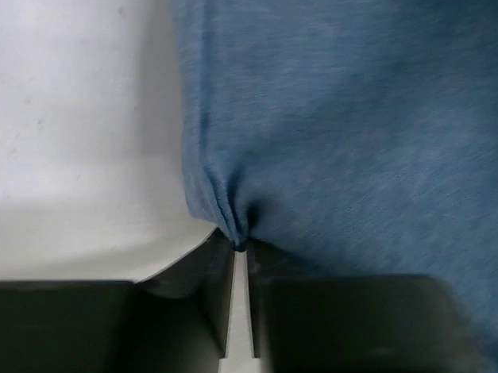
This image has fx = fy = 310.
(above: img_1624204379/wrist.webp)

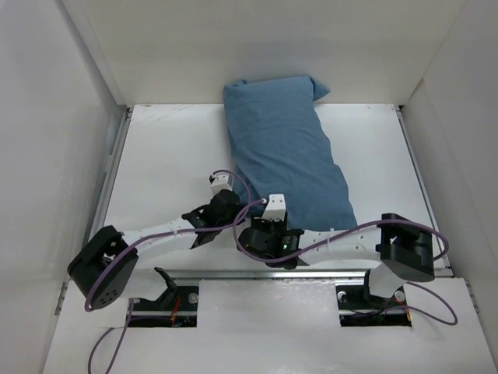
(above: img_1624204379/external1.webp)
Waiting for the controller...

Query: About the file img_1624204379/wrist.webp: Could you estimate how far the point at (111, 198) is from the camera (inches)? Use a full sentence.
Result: The camera depth at the point at (111, 198) is 6.6 inches.
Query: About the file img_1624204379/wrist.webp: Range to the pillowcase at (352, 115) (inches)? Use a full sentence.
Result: Along the camera's viewing axis, the pillowcase at (352, 115) is 6.6 inches out.
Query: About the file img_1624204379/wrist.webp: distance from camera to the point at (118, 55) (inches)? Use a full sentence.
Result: The point at (118, 55) sits 6.5 inches from the camera.
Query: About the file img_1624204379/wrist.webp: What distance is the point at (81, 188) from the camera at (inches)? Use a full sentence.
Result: The point at (81, 188) lies at roughly 6.4 inches from the camera.
